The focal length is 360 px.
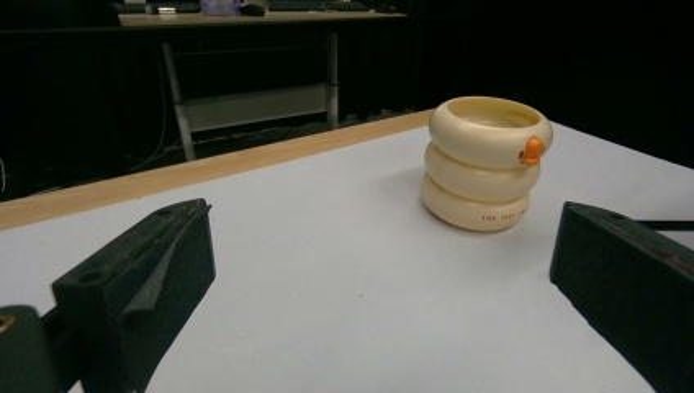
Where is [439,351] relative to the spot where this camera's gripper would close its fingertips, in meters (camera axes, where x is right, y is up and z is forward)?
(0.048, -0.089, 0.108)

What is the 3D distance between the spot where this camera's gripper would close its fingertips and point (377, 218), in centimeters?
22.6

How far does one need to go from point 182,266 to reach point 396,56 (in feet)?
6.448

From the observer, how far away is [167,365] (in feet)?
0.683

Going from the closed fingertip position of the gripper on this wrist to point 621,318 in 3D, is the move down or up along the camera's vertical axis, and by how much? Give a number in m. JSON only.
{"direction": "down", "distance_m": 0.018}

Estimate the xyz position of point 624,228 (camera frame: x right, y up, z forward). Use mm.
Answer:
(60, -7, 76)

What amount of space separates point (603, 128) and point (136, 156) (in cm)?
171.4

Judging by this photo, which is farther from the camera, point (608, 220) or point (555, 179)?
point (555, 179)

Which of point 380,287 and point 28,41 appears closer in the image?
point 380,287

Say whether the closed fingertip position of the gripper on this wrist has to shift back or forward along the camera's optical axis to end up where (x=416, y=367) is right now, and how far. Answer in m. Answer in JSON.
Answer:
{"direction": "forward", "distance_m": 0.099}

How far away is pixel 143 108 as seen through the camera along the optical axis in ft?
4.908

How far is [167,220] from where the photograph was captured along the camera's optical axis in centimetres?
7.7

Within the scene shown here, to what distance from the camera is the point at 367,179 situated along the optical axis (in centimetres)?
40.1

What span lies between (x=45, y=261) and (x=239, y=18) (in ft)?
3.376

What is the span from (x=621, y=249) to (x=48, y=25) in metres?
1.568

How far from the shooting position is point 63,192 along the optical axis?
39.4 cm

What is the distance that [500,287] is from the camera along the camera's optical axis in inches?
10.60

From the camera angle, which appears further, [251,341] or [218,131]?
[218,131]

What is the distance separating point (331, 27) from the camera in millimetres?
1123

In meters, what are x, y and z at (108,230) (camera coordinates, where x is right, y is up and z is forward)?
(-0.210, -0.029, 0.311)

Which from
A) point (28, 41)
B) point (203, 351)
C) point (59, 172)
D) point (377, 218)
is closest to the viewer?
point (203, 351)

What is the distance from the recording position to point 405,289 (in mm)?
265

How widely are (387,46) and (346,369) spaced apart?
1841mm

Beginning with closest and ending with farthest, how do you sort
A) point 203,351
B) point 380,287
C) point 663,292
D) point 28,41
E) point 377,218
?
point 663,292
point 203,351
point 380,287
point 377,218
point 28,41

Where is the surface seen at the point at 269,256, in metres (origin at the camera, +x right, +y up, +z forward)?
(-0.064, -0.048, 0.290)

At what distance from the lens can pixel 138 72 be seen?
1.426m

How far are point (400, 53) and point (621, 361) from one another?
186.0cm
